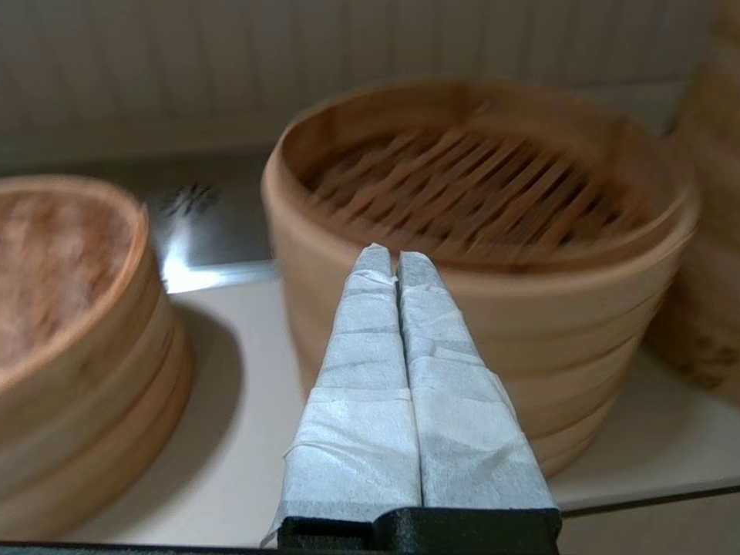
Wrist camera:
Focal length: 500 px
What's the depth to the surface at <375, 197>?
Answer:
~35.8 centimetres
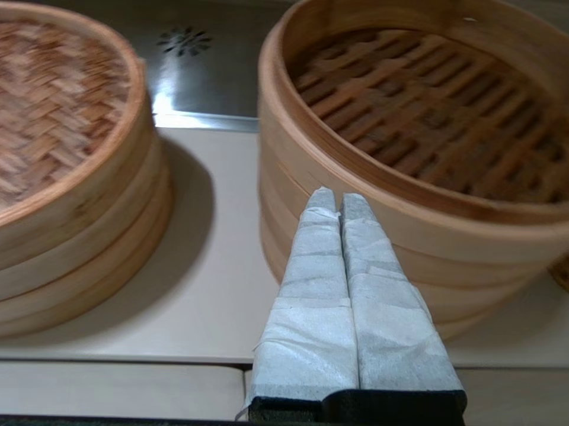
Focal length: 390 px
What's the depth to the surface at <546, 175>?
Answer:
~26.9 centimetres
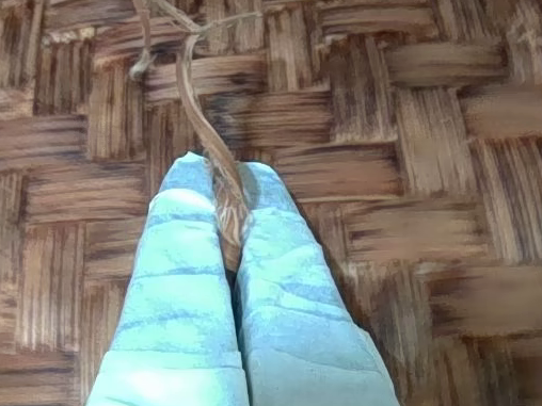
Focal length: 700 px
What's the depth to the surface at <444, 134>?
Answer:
~16.7 centimetres
